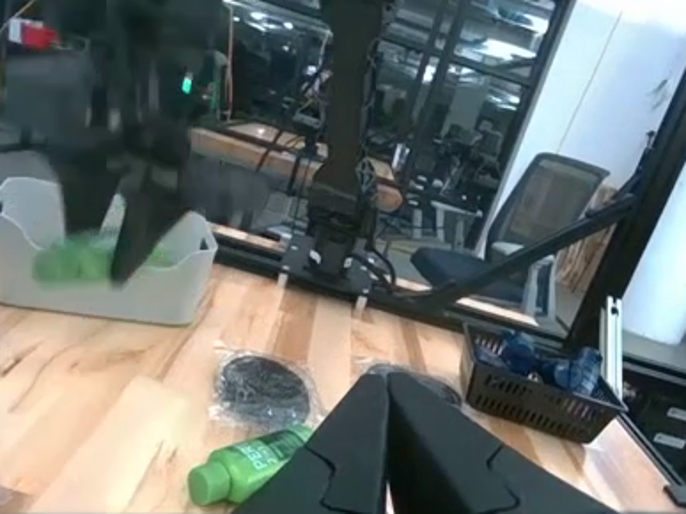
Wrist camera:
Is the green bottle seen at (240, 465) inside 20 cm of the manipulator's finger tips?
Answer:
No
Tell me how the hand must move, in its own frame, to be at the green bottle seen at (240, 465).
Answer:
6.9 cm left, then 16.2 cm down, then 19.4 cm forward
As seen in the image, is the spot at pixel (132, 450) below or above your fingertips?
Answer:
Below
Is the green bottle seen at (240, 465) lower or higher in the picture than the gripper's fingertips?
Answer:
Lower
